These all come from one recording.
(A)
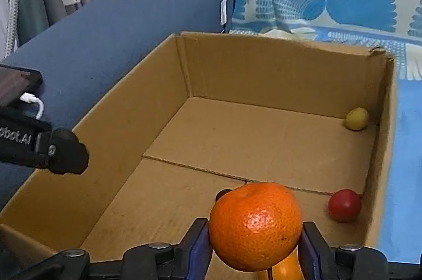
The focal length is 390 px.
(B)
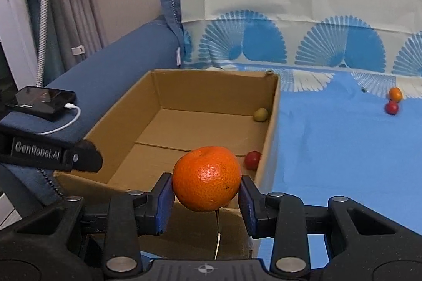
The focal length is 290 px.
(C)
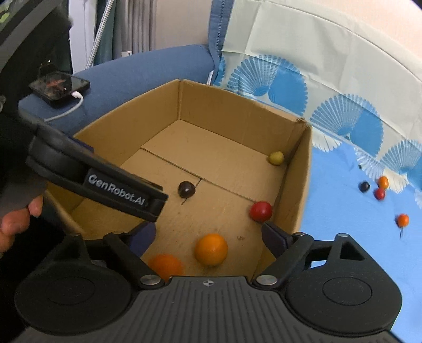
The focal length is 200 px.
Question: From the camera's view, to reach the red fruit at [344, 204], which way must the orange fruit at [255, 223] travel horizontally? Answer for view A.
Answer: Right.

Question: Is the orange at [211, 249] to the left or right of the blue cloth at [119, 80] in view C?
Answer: Right.

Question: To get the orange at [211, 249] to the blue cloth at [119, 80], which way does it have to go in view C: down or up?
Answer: Up.

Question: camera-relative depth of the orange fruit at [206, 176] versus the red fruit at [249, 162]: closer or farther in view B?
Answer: Closer.

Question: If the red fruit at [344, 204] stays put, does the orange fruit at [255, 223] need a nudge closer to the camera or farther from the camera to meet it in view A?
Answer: Farther.

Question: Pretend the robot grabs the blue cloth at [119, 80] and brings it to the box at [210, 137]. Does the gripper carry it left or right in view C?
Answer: Right.

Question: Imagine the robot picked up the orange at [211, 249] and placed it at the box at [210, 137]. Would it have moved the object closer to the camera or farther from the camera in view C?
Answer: Farther.

